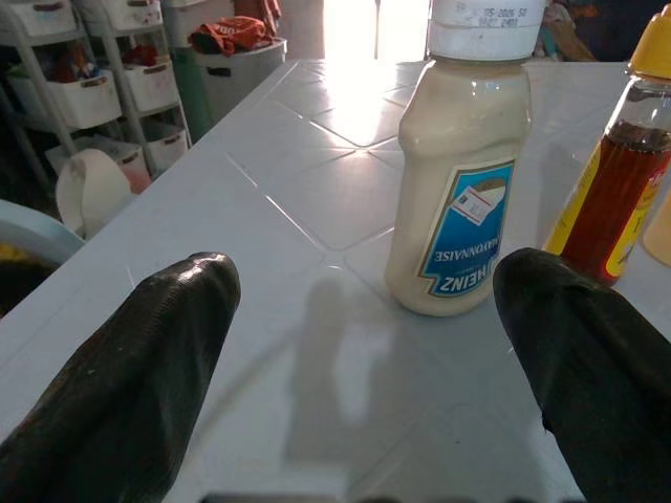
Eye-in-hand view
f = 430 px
Input: Where along the depth axis is the mayonnaise bottle at (457, 189), counting from the camera? In centimetres, please. A rough figure will do.
Output: 17cm
Input: When you look at this photo, can you tell me which of the two, the surface at (507, 257) or the surface at (393, 314), is positioned farther away from the camera that took it?
Output: the surface at (393, 314)
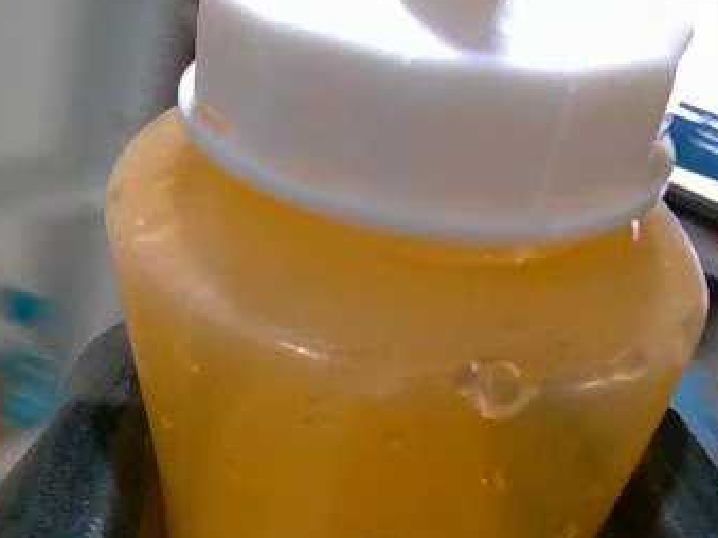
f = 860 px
Input: Where along the depth axis is the upright orange sauce bottle at (403, 456), counting from the camera? In centimetres, please. A rough figure will do.
Output: 6cm
Input: When you look at this photo, can you tell me which of the two, the surface at (524, 532) or the surface at (30, 369), is positioned farther away from the camera that took it?
Output: the surface at (30, 369)
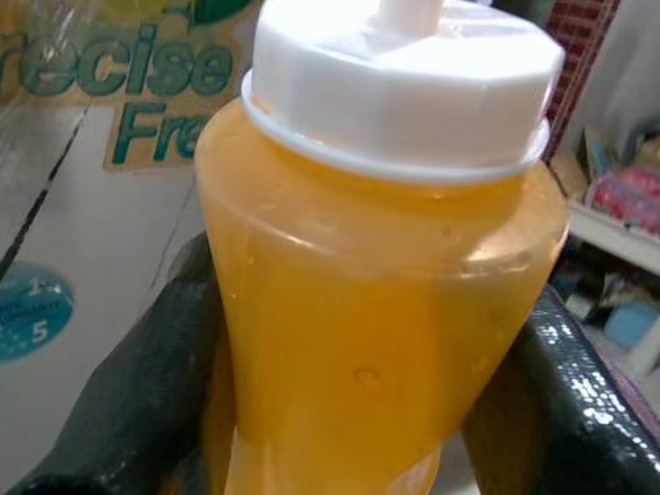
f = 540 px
Input: Where along the depth axis is the surface at (240, 436), counting from the camera? In centimetres, please. A rough figure will do.
Output: 8cm
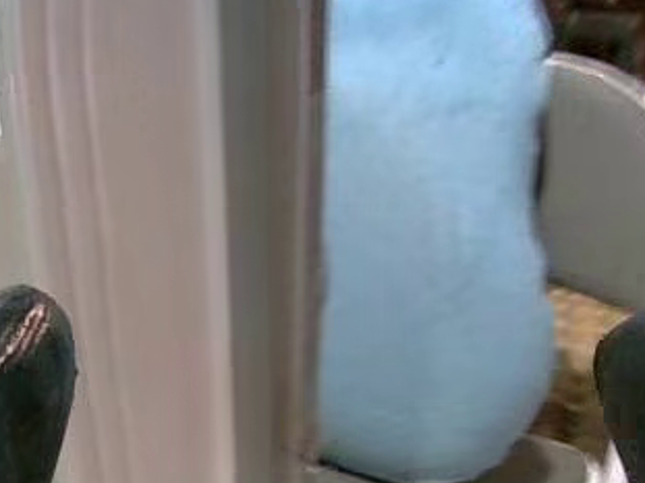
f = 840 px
Input: Where along the depth axis is the light blue cushion at (428, 222), counting from the camera? In centimetres, please. A rough figure will do.
Output: 65cm
